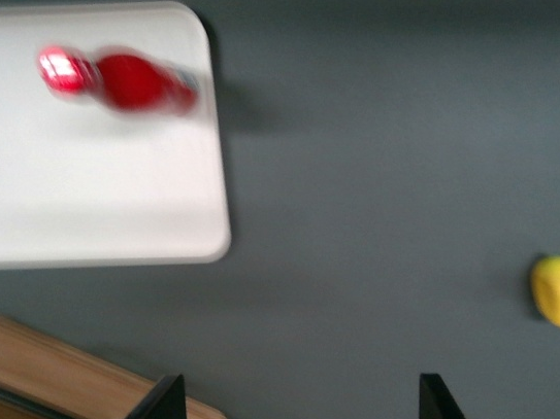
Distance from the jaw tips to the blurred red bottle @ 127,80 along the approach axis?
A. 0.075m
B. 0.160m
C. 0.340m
B

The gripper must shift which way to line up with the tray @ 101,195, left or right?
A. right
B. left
B

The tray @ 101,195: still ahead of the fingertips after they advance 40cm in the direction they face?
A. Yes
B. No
B

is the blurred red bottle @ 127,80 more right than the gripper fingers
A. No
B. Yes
A

